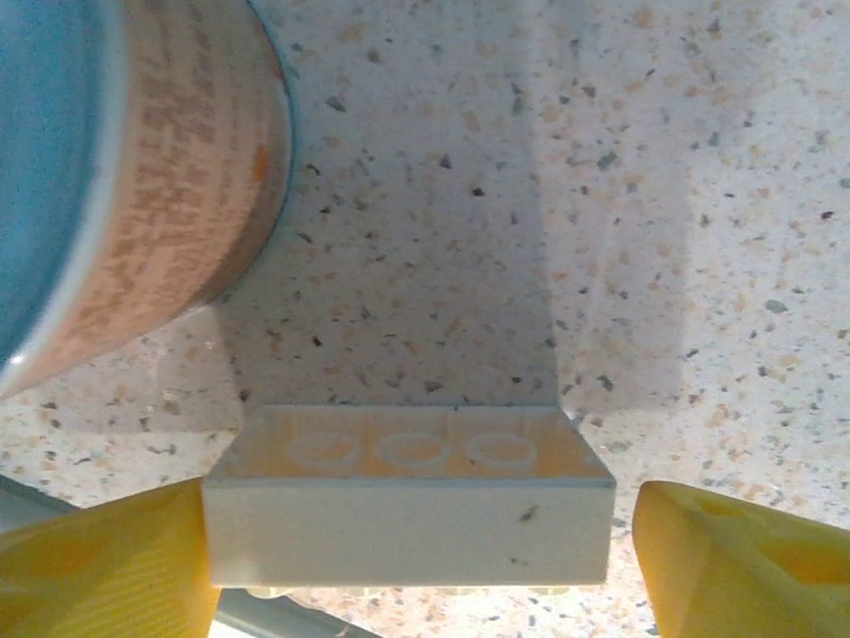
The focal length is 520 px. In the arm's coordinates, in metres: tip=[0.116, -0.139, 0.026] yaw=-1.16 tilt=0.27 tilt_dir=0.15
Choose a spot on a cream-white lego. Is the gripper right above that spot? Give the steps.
Cream-white lego: pixel (405, 532)
Spot straight below the gripper: (431, 508)
Offset right in the image ≈ -0.006 m
Offset up in the image ≈ 0.005 m, ignoring height (the point only appears below the landing spot because of the viewpoint)
Image right, in the arm's axes = (cos(yaw), sin(yaw)) = (cos(-1.16), sin(-1.16)) = (0.399, -0.917)
Image up, in the arm's axes = (-sin(yaw), cos(yaw)) = (0.917, 0.399)
Move = offset right × image right + offset up × image up = -0.006 × (0.399, -0.917) + 0.005 × (0.917, 0.399) = (0.002, 0.007) m
Target = tip + move = (0.116, -0.139) + (0.002, 0.007) = (0.118, -0.132) m
Distance to move = √(0.002² + 0.007²) = 0.007 m
Lined up (within 0.02 m)? 0.007 < 0.02, so yes
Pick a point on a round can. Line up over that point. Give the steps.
Round can: pixel (133, 173)
Spot straight below the gripper: (431, 508)
Offset right in the image ≈ -0.028 m
Offset up in the image ≈ 0.056 m
Image right, in the arm's axes = (cos(yaw), sin(yaw)) = (cos(-1.16), sin(-1.16)) = (0.399, -0.917)
Image up, in the arm's axes = (-sin(yaw), cos(yaw)) = (0.917, 0.399)
Move = offset right × image right + offset up × image up = -0.028 × (0.399, -0.917) + 0.056 × (0.917, 0.399) = (0.040, 0.048) m
Target = tip + move = (0.116, -0.139) + (0.040, 0.048) = (0.156, -0.091) m
Distance to move = √(0.040² + 0.048²) = 0.062 m
Lined up before the move (within 0.02 m)? 0.062 ≥ 0.02, so no
